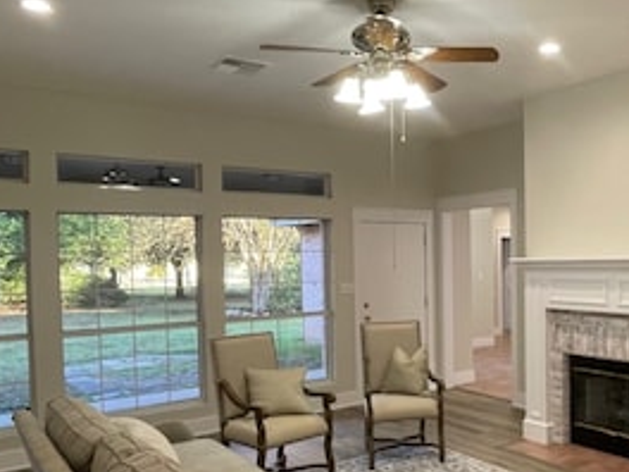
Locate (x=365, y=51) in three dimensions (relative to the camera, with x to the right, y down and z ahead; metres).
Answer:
(0.29, -0.94, 3.33)

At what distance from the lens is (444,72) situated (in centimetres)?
467

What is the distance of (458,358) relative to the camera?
286 inches

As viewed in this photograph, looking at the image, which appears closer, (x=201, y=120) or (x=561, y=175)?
(x=561, y=175)

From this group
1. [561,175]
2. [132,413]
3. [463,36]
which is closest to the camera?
[463,36]

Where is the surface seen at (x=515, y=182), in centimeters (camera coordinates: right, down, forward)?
(204, -54, 616)

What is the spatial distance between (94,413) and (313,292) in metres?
3.80

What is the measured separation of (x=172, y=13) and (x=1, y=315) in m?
2.95

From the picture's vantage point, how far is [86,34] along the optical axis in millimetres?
4201

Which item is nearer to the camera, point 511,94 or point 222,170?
point 511,94

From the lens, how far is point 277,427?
428 centimetres

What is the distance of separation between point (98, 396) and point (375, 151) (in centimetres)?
350

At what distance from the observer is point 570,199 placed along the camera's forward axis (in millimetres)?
4776

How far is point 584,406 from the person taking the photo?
464 cm

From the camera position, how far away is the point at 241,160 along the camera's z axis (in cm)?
625

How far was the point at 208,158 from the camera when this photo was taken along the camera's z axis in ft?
20.0

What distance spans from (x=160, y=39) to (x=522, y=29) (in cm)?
219

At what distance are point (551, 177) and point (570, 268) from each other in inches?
32.1

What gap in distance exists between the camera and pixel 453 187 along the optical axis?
6985mm

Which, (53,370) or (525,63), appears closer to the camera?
(525,63)

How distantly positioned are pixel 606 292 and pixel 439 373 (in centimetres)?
315

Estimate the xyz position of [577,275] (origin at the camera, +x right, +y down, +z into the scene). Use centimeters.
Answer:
(200, 29, 452)

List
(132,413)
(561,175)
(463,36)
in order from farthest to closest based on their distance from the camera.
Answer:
(132,413)
(561,175)
(463,36)
